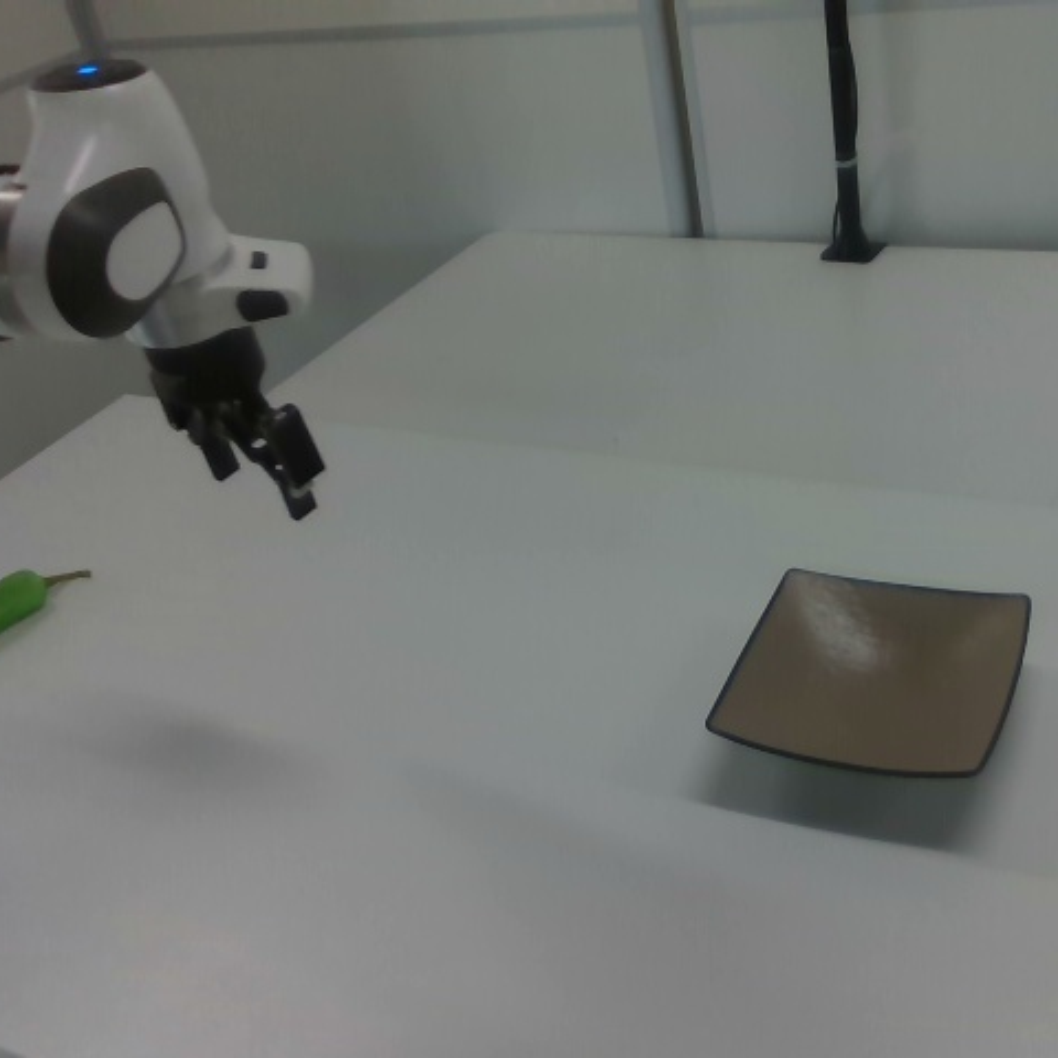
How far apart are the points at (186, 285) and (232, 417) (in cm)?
12.4
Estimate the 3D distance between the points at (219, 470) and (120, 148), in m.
0.321
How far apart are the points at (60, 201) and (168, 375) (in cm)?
18.7
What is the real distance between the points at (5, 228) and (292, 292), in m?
0.188
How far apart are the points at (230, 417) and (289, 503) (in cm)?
7.8
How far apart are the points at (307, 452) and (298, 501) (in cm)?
4.7
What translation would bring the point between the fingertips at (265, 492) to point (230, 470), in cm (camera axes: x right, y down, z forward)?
-3.4, -1.8, 2.0
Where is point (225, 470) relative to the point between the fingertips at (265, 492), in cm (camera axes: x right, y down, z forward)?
-3.7, -1.8, 1.6
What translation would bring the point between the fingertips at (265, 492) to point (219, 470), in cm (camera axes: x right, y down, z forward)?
-4.0, -1.8, 1.1
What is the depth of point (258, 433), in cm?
98.7
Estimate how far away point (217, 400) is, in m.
0.944
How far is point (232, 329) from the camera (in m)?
0.936
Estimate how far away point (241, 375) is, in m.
0.945
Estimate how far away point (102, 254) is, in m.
0.770
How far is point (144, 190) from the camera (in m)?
0.802
